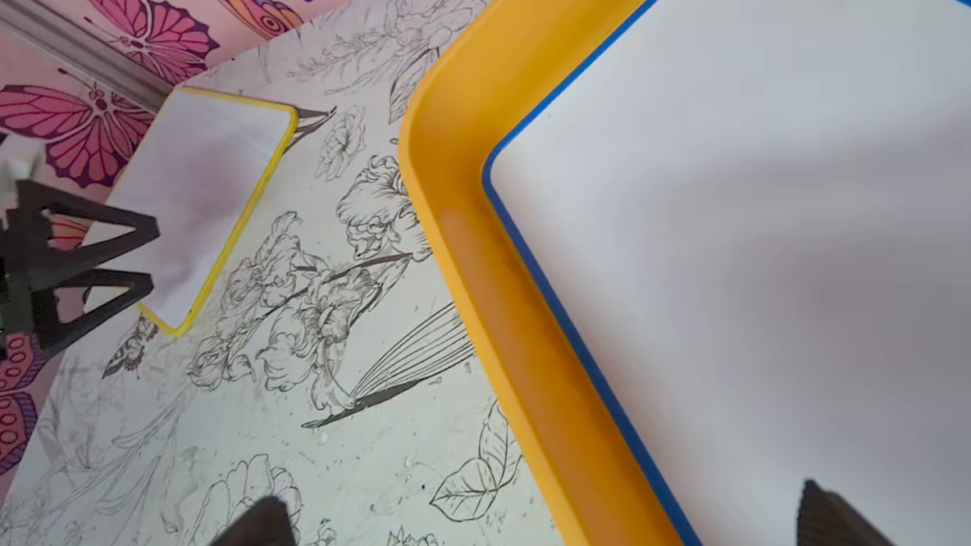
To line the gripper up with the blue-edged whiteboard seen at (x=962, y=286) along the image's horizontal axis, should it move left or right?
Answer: Right.
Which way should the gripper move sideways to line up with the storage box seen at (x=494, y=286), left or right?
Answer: Left.
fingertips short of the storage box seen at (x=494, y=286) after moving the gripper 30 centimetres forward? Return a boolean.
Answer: False
